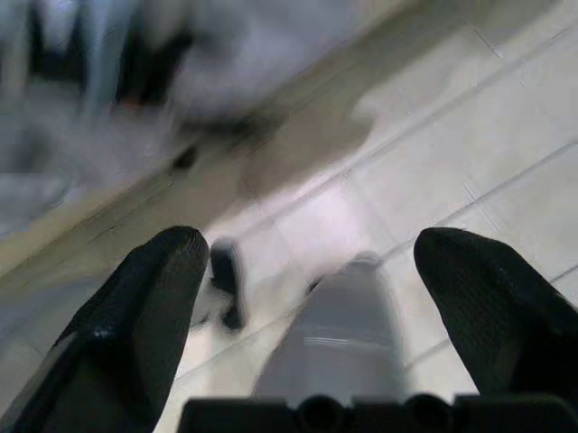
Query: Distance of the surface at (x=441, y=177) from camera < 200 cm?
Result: Yep.
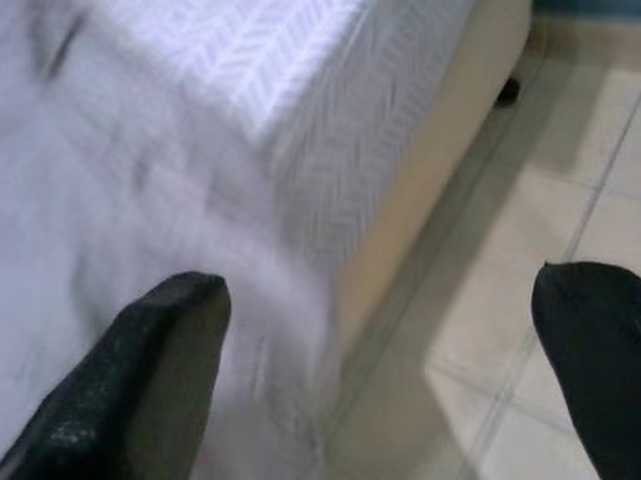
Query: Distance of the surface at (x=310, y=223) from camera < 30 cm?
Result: Nope.
